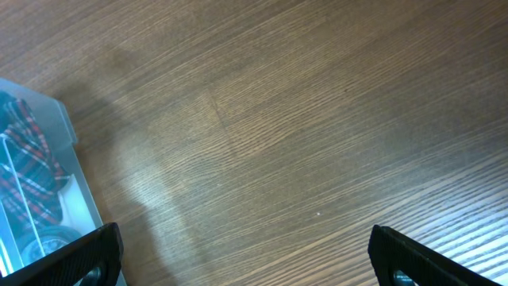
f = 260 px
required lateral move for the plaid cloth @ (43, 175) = left
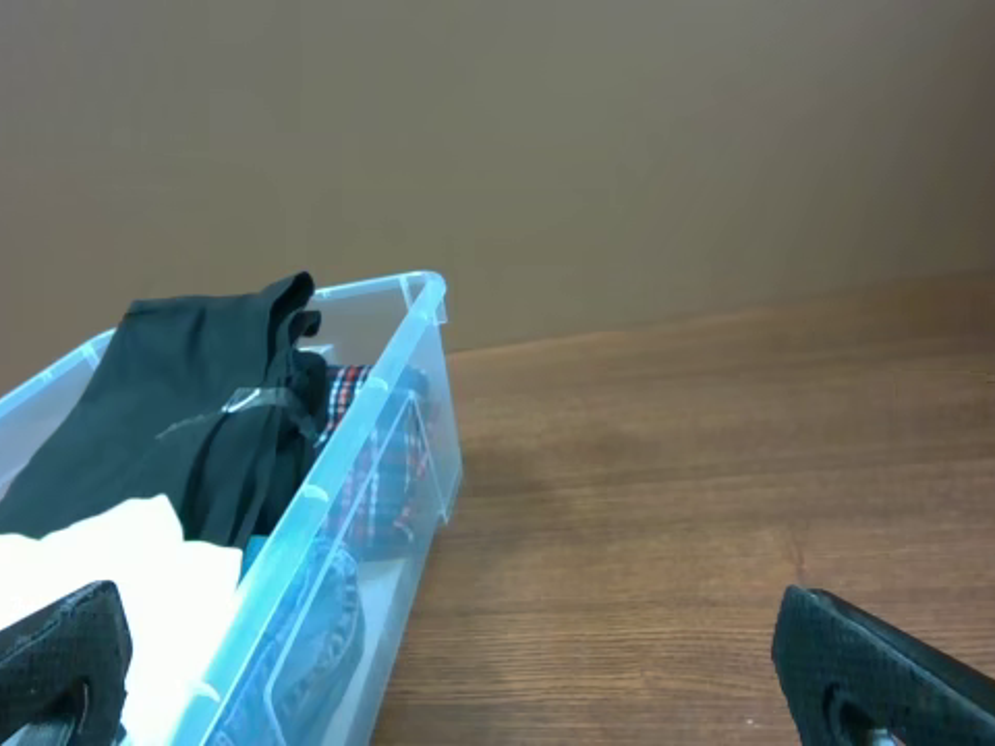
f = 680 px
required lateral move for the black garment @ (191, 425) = left
